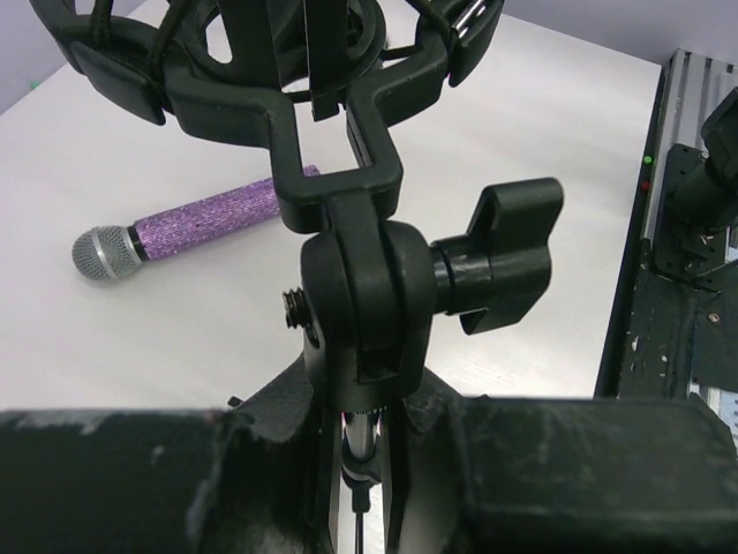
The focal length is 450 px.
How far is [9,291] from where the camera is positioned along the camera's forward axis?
1.350 ft

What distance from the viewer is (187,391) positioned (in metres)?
0.380

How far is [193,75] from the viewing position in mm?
106

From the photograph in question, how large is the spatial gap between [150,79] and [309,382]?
8.3 cm

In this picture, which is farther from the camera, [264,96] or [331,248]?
[264,96]

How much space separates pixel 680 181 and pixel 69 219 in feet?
2.150

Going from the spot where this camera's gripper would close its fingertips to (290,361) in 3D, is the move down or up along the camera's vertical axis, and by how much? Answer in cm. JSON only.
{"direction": "down", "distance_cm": 5.4}

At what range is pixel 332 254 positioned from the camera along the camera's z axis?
6.8 cm

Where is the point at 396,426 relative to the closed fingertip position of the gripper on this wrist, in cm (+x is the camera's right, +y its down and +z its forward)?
(0.8, 0.6, -7.6)

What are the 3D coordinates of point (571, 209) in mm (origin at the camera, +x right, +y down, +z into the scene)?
(223, -78, 500)

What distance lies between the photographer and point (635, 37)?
664 mm

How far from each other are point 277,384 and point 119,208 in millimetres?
451

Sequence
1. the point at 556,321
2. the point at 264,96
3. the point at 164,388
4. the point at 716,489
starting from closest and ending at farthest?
1. the point at 716,489
2. the point at 264,96
3. the point at 164,388
4. the point at 556,321

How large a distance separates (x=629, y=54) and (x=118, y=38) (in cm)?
78.5

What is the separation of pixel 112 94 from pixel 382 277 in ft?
0.321

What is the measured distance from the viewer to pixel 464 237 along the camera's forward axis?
7.8 cm

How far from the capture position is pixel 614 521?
3.0cm

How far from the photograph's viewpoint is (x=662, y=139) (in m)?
0.564

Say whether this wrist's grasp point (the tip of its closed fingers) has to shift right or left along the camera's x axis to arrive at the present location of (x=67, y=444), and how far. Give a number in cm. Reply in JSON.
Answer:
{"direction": "left", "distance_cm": 1.9}

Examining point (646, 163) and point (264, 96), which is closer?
point (264, 96)

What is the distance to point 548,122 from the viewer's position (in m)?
0.563

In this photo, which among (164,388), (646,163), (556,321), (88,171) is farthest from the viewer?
(646,163)

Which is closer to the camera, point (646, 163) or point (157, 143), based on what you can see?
point (157, 143)

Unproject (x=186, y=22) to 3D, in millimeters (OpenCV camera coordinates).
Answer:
(-46, -65, 113)

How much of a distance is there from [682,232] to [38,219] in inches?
26.35

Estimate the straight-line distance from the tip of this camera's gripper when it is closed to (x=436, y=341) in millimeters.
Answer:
277

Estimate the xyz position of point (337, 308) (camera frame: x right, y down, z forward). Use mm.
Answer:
(-5, 4, 66)
